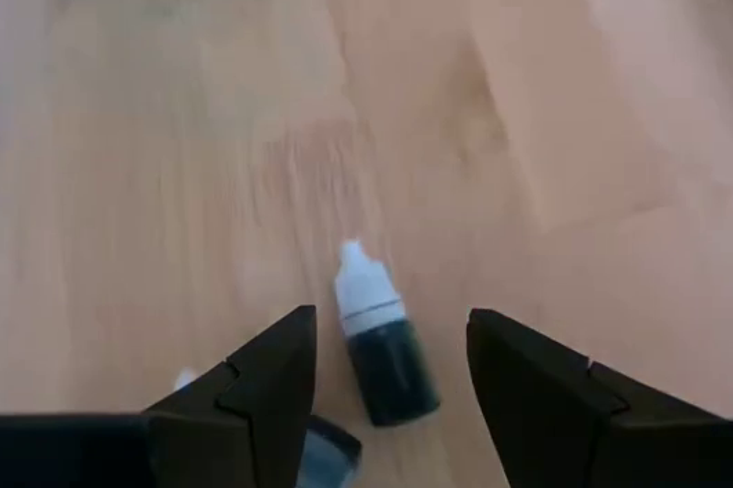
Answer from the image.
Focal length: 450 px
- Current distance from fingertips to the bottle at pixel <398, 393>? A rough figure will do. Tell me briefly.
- Distance from the claw tips to the bottle at pixel <398, 393> is estimated at 2 cm.
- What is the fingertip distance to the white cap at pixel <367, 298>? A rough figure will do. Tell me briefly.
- The separation between the fingertips and the white cap at pixel <367, 298> measures 1 cm.
